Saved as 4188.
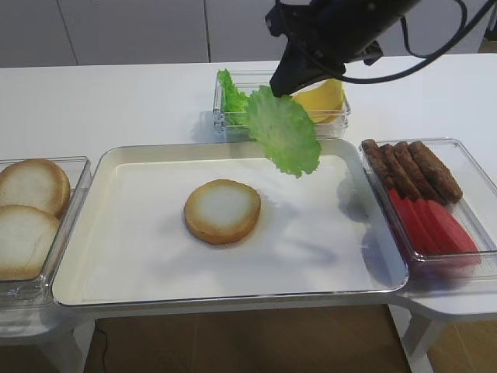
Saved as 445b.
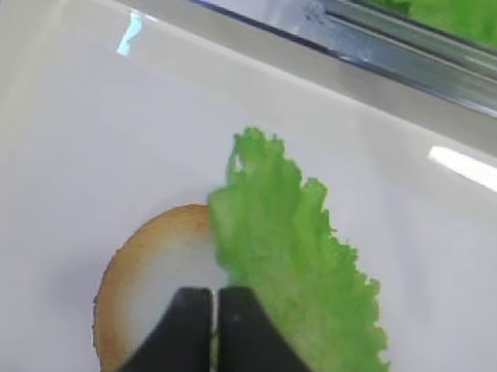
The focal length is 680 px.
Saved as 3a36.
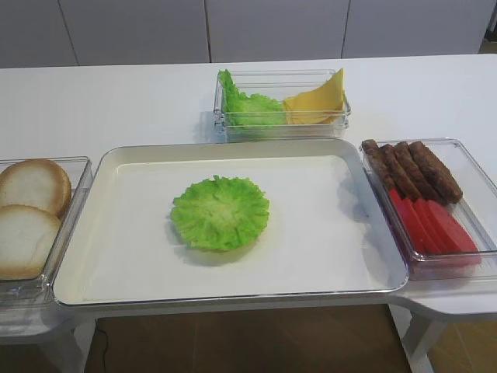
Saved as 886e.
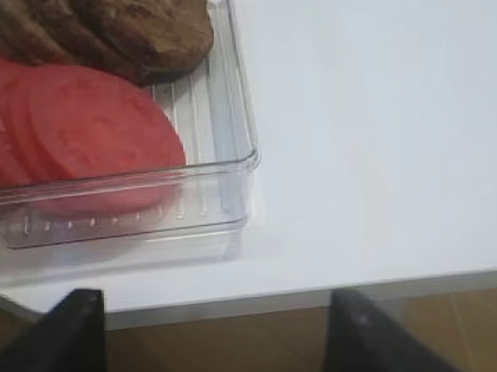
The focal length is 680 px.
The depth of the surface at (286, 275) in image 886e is 311 millimeters.
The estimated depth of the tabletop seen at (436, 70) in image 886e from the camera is 390 millimeters.
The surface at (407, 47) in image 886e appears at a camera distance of 403 millimeters.
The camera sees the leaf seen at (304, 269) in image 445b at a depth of 157 millimeters.
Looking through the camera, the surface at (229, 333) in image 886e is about 1185 millimeters away.
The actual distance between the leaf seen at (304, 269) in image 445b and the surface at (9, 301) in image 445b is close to 226 millimeters.
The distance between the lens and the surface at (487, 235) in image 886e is 320 millimeters.
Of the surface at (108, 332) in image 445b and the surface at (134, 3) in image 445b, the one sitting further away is the surface at (134, 3) in image 445b.
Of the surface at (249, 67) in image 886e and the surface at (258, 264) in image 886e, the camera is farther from the surface at (249, 67) in image 886e.
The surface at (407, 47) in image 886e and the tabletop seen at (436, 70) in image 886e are 24 millimeters apart.
